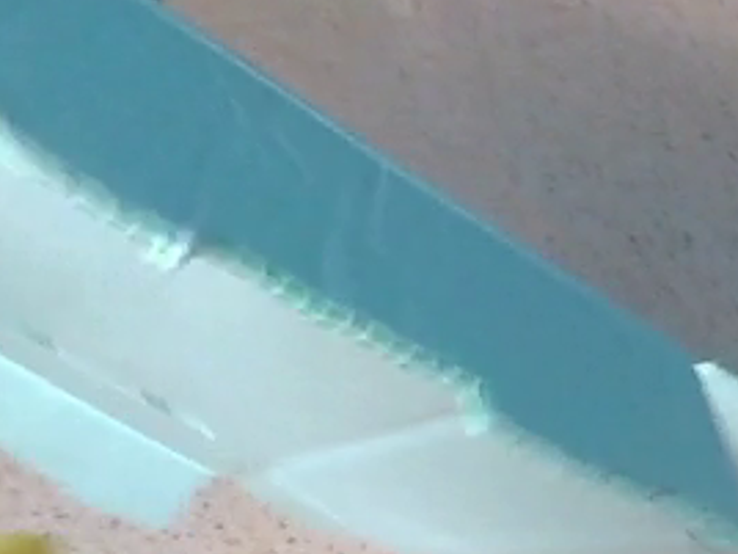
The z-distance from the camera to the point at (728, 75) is 54.5 cm.
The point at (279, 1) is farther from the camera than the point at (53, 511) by 20.0 cm.
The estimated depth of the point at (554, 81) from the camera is 58.5 cm.
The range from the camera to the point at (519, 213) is 53.4 cm.
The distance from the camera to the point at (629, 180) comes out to 52.4 cm.
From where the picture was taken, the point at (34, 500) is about 52.1 cm away.
